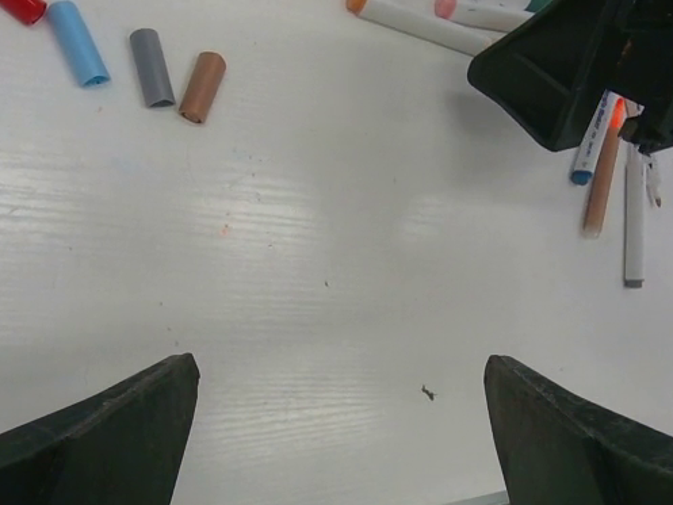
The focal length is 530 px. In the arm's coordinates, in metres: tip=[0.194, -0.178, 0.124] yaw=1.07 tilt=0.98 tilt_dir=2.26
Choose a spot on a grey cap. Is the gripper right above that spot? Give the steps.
Grey cap: at (148, 53)
Spot straight below the gripper: (227, 340)
Gap right in the picture ≈ -0.037 m
Gap up in the picture ≈ 0.124 m
Picture right, in the arm's axes = (cos(yaw), sin(yaw)) = (cos(1.07), sin(1.07)) = (0.480, 0.877)
Picture up, in the arm's axes = (-sin(yaw), cos(yaw)) = (-0.877, 0.480)
Move = gap right * picture right + gap up * picture up = -0.037 * (0.480, 0.877) + 0.124 * (-0.877, 0.480) = (-0.127, 0.027) m
Target = tip + move = (0.194, -0.178) + (-0.127, 0.027) = (0.067, -0.151) m
Distance to move = sqrt((-0.127)^2 + 0.027^2) = 0.130 m
Lined up (within 0.02 m)? 0.130 >= 0.02, so no
